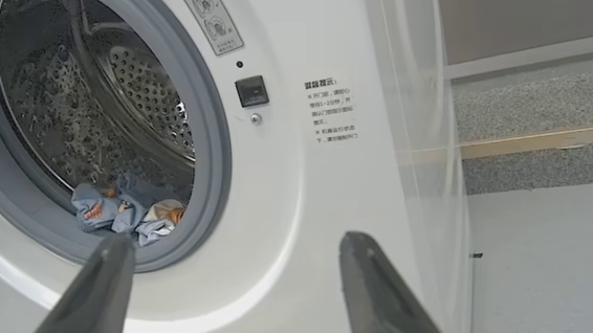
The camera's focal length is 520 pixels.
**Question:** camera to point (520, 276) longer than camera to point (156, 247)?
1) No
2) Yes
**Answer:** 2

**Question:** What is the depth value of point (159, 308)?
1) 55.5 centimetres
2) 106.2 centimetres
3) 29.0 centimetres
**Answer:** 1

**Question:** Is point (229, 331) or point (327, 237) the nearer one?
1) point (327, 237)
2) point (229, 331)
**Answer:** 1

